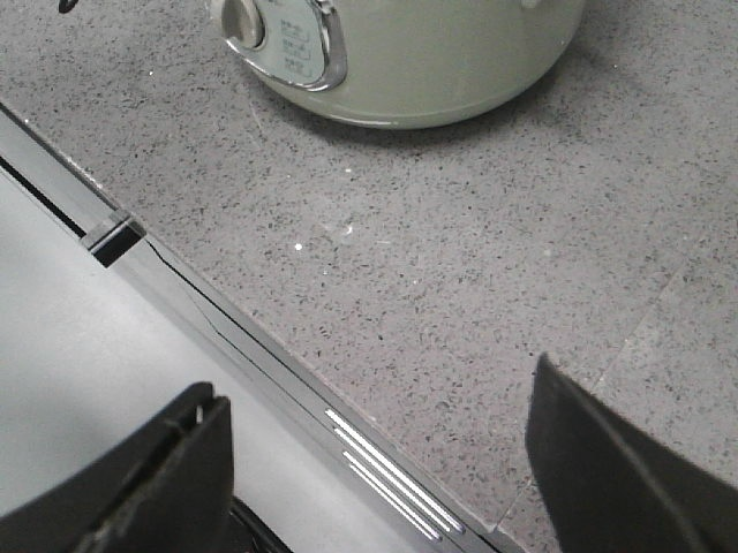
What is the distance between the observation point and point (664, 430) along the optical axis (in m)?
0.285

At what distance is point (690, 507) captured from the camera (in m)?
0.068

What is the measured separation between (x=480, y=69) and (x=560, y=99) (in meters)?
0.096

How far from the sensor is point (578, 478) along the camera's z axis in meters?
0.092

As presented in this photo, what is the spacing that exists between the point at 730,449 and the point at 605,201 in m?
0.150

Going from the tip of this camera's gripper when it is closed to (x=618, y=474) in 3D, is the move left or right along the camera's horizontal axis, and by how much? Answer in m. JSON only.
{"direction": "right", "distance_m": 0.032}

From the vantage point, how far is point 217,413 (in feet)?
0.350

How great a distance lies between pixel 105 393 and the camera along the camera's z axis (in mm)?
975

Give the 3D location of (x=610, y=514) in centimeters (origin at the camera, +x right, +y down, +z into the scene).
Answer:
(3.5, 3.6, 8.1)

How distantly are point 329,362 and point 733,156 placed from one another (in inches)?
11.21

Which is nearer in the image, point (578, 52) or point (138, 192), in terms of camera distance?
point (138, 192)

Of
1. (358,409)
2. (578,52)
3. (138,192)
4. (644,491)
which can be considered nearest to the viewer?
(644,491)

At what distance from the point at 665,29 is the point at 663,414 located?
285 mm

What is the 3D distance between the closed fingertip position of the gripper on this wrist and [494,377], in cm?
19.6

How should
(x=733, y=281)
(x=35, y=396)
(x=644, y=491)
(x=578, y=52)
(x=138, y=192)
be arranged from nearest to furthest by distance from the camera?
(x=644, y=491)
(x=733, y=281)
(x=138, y=192)
(x=578, y=52)
(x=35, y=396)

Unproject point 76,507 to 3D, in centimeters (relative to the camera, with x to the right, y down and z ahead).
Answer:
(-3.6, 3.0, 7.1)

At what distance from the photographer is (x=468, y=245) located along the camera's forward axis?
336mm

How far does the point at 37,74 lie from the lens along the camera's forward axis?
0.410 m

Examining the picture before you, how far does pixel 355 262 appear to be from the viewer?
1.093ft

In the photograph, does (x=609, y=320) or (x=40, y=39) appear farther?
(x=40, y=39)

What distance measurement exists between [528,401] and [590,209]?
0.128 meters

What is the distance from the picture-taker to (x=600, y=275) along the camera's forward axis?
12.78 inches

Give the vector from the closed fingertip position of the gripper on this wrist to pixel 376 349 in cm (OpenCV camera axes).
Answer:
(0.3, 1.5, 19.2)

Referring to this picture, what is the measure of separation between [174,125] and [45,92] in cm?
10.0

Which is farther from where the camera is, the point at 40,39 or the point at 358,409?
the point at 40,39

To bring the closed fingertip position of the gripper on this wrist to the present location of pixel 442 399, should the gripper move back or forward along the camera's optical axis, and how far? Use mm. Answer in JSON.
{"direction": "forward", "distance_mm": 178}

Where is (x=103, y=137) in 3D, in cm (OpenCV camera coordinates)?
(-17.4, -8.4, 38.1)
